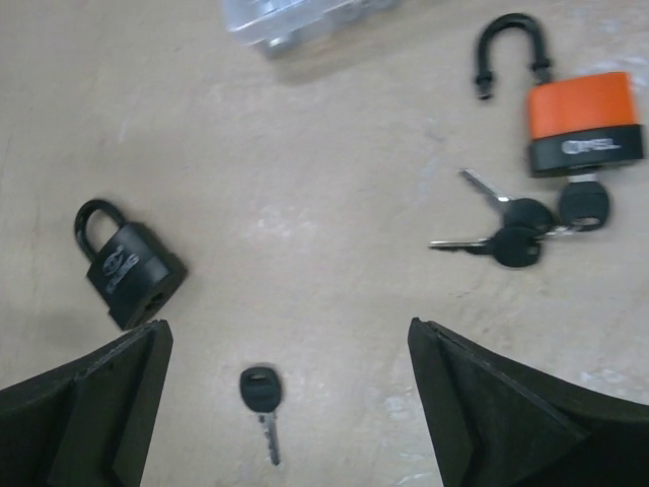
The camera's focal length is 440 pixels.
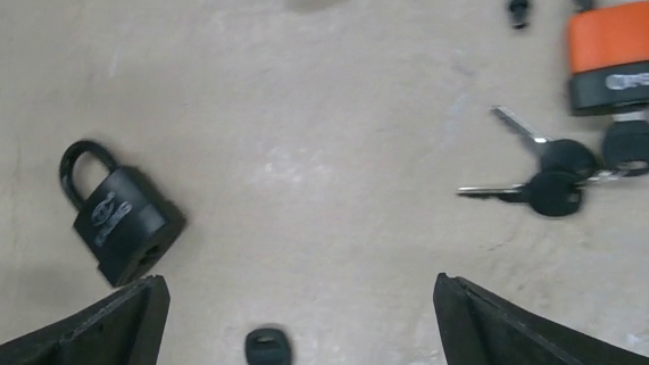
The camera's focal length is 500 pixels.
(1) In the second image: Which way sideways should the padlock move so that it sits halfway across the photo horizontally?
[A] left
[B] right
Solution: B
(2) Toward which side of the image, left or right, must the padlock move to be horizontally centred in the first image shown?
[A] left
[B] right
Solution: B
